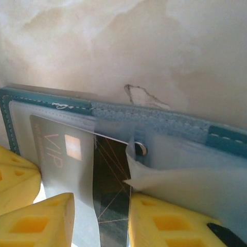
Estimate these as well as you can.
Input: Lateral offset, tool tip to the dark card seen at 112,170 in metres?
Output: Should be 0.005 m right.
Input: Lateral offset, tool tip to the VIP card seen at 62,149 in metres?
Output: Should be 0.017 m left.
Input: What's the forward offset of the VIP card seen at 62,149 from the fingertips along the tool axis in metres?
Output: It's 0.011 m.
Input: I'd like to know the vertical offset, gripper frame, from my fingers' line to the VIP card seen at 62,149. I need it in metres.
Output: 0.022 m up in the wrist view.
